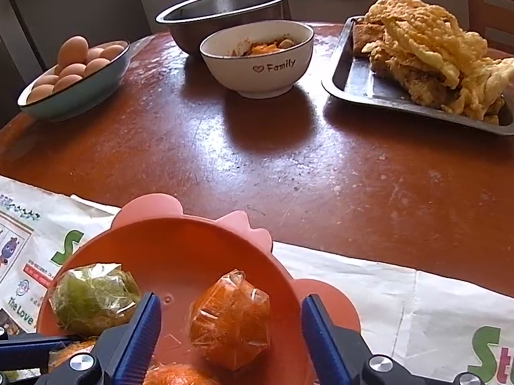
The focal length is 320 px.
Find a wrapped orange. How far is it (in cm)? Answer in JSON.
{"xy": [232, 319], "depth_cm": 12.6}
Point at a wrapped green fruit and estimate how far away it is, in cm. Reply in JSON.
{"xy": [93, 296], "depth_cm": 14.6}
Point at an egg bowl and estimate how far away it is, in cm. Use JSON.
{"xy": [74, 91], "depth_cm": 33.9}
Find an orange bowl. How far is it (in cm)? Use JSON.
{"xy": [172, 243], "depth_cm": 18.9}
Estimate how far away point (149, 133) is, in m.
0.307
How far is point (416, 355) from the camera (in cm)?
13.0
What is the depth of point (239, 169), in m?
0.245
